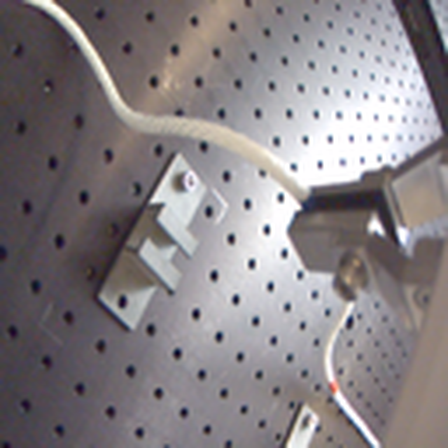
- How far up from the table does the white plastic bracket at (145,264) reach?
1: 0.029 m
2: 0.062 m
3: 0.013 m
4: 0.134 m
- 1
